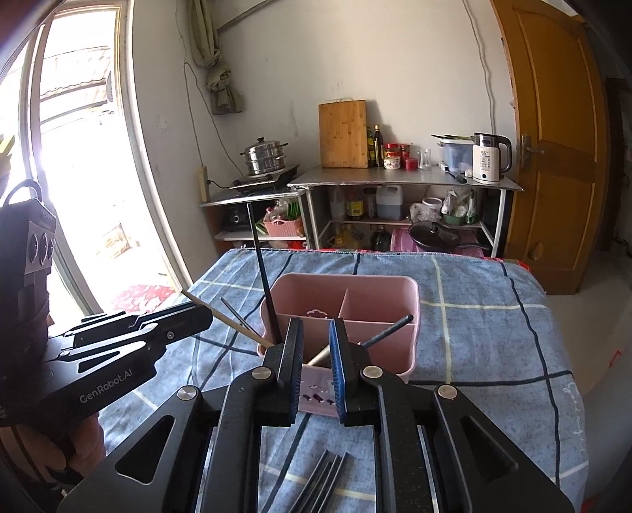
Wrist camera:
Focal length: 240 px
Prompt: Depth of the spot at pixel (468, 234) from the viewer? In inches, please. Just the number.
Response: 50.0

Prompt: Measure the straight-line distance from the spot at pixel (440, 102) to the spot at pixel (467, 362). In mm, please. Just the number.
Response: 1492

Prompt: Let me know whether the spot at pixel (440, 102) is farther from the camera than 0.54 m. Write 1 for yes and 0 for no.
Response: 1

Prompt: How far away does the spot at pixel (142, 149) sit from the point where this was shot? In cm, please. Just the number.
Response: 100.8

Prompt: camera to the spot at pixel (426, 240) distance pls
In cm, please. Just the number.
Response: 117.6

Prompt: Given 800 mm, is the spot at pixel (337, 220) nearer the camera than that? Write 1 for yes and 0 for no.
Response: 0

